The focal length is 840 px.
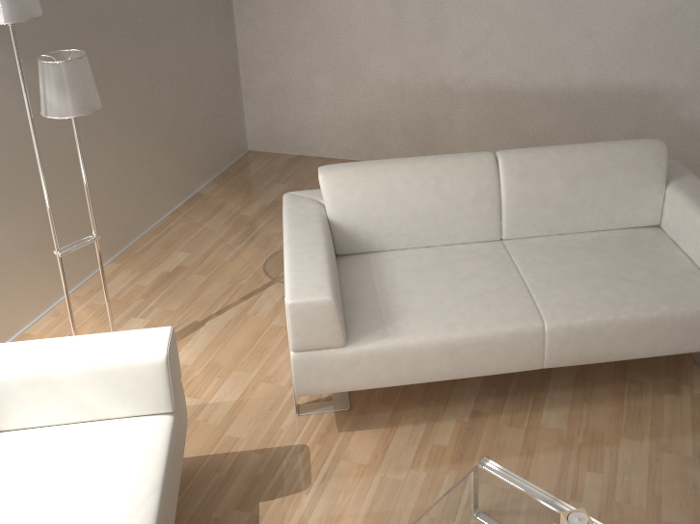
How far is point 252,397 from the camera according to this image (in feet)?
10.9

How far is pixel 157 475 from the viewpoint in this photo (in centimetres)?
245

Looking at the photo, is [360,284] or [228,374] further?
[228,374]

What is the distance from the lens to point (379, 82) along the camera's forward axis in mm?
5037

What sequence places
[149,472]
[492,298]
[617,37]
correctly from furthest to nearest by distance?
[617,37] > [492,298] > [149,472]

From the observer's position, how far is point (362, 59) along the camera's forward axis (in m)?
5.00

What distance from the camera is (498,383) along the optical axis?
330 cm

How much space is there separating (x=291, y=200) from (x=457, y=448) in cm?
119

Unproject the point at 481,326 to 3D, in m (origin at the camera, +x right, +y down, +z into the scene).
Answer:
(0.46, 0.22, 2.97)

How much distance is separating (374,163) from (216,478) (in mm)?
1302

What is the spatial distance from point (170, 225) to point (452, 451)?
2.30m

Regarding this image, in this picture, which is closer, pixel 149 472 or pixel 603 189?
pixel 149 472

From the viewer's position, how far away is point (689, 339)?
3037mm

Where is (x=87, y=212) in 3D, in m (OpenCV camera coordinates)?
(-1.25, -0.24, 4.12)

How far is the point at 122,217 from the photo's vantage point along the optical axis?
4399mm

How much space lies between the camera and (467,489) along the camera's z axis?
2496 mm

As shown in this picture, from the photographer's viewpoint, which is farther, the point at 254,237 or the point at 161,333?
the point at 254,237

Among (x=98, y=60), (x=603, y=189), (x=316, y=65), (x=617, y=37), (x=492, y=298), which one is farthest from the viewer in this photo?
(x=316, y=65)

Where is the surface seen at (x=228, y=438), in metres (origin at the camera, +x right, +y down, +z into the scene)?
(-0.43, 0.62, 3.14)

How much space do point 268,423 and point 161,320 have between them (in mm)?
905

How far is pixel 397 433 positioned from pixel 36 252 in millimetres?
1834

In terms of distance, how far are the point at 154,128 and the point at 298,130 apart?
44.1 inches

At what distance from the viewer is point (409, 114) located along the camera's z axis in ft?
16.6
